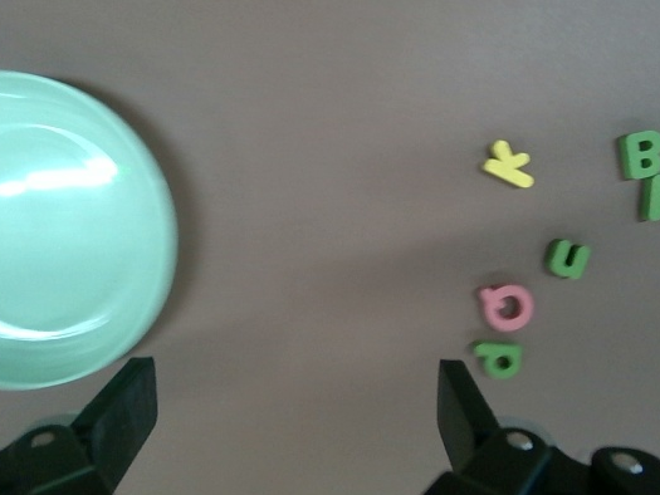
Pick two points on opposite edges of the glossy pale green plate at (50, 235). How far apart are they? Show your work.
Actual size: about 19.2 cm
Edges: (49, 79), (49, 385)
Apparent size = 385 - 79 = 306 px
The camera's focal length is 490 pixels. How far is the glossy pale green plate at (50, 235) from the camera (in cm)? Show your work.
Depth = focal length * actual size / apparent size = 490 * 19.2 / 306 = 30.7 cm
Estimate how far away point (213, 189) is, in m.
0.327
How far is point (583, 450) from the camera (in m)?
0.358
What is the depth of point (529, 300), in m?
0.336
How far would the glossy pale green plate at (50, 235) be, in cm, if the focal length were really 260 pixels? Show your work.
Depth = focal length * actual size / apparent size = 260 * 19.2 / 306 = 16.3 cm
